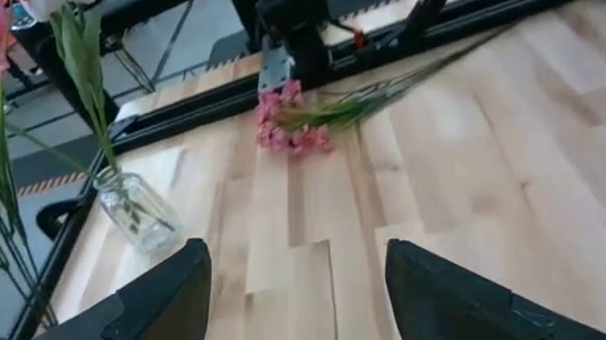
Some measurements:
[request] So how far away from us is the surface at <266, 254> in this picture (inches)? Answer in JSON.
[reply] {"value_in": 17.2}
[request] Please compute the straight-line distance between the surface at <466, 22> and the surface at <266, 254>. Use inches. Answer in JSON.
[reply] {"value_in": 15.9}
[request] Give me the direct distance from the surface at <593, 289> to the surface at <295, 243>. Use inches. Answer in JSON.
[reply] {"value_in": 9.6}
